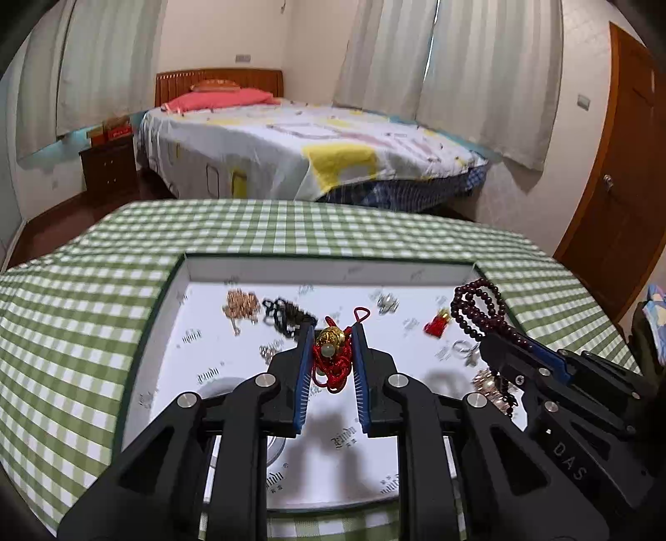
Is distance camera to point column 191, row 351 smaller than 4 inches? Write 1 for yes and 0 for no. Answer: 0
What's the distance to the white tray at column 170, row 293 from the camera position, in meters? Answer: 0.193 meters
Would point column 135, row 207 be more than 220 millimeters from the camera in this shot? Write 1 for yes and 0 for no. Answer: 1
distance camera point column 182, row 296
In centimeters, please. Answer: 21.8 centimeters
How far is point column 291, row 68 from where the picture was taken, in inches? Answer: 81.0 inches
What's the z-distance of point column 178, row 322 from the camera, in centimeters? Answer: 19.8 centimeters
